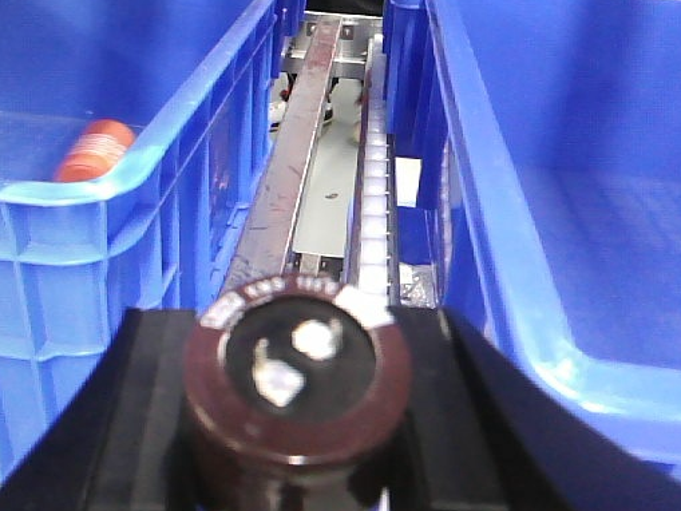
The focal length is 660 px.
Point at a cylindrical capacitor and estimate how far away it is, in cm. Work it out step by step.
Position in the image: (299, 364)
Edges: (187, 397), (407, 397)
Size in the image = 407 - 187 = 220 px
Real size: about 2.7 cm
Depth = focal length * real size / size in the image = 660 * 2.7 / 220 = 8.1 cm
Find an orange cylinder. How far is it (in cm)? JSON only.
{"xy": [103, 143], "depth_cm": 55.7}
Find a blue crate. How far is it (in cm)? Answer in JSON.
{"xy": [2, 272], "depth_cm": 25.2}
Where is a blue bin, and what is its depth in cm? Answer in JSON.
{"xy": [578, 90], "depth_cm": 57.6}
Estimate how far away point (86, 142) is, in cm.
56.4
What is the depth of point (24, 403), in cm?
28.9
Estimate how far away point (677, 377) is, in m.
0.17
